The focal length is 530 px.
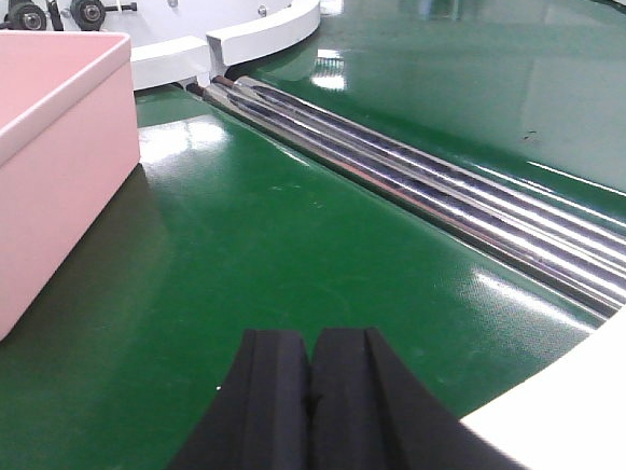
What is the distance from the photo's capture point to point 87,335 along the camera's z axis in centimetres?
29.7

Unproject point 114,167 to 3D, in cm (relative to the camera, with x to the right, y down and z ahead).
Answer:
(-14.7, -5.0, 39.6)

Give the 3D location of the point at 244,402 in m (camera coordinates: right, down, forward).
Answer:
(-0.011, 0.027, 0.088)

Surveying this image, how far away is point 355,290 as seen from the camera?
324 mm

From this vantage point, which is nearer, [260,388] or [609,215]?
[260,388]

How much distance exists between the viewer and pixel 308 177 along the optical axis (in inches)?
16.91

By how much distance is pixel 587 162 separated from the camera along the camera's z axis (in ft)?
1.46

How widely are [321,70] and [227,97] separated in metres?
0.12

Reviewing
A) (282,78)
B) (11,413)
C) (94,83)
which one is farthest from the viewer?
(282,78)

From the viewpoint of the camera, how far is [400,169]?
441 mm

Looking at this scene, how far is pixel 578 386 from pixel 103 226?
307 mm

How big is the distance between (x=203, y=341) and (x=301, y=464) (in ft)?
0.74

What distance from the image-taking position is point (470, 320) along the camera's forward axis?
0.30m

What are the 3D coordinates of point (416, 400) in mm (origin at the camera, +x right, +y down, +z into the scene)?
(16, 26, 85)

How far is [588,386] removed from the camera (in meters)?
0.26

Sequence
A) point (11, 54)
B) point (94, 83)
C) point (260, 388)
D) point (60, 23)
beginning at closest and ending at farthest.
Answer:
point (260, 388) → point (94, 83) → point (11, 54) → point (60, 23)

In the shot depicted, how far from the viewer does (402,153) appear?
46.3cm

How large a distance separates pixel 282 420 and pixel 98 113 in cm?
32.8

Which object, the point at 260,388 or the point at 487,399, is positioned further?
the point at 487,399

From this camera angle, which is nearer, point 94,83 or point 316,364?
point 316,364

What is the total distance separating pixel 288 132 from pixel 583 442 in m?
0.35

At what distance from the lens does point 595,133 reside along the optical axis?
489 millimetres

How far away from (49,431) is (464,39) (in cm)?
66.4
